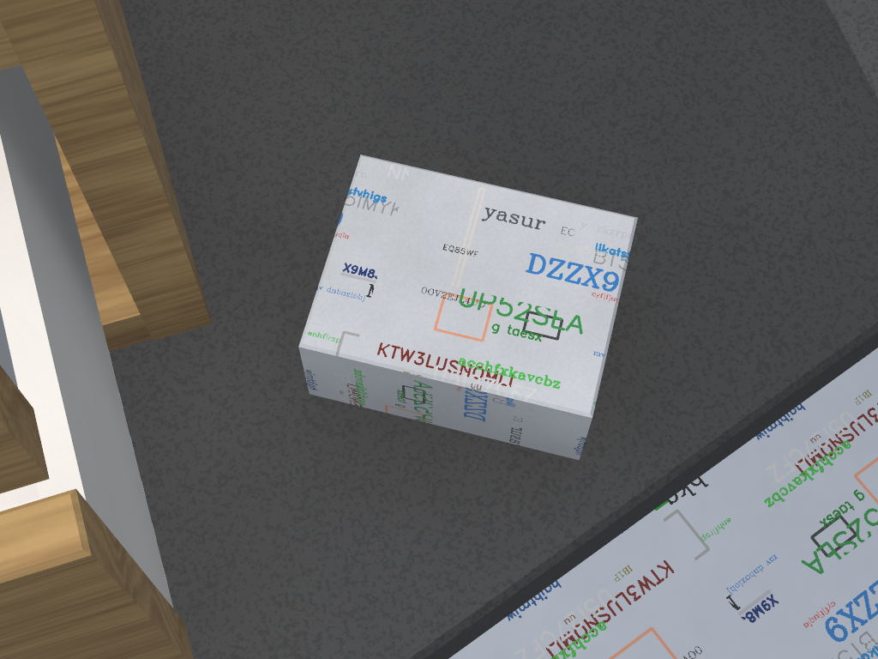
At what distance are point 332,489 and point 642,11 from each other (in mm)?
180

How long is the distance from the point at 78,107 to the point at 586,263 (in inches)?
5.43

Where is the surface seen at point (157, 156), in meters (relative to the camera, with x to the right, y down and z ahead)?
(-0.071, -0.043, 0.348)

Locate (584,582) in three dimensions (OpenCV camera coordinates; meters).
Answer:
(0.132, 0.229, 1.259)

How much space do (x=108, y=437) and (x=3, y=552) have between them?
86mm

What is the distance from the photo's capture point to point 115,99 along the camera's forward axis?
28.2 cm

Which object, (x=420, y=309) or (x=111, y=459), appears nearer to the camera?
(x=111, y=459)

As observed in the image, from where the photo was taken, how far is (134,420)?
1.239ft

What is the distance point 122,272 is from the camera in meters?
0.347

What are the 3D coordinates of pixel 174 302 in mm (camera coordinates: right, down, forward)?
(-71, -7, 370)

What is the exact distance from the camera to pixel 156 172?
0.311m

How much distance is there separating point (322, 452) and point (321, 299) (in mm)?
46

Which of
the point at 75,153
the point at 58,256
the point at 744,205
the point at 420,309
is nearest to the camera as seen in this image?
the point at 75,153

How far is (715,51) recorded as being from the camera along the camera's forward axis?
16.76 inches

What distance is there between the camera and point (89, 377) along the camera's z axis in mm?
312

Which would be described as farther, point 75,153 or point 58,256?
point 58,256

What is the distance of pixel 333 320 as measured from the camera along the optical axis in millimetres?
351

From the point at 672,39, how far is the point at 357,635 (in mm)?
205

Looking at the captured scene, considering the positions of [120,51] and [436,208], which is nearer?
[120,51]

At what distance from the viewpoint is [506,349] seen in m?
0.348

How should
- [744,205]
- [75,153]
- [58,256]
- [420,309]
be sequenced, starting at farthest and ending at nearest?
[744,205], [420,309], [58,256], [75,153]

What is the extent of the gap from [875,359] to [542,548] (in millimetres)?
1060

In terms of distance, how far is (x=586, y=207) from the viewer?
36.4cm
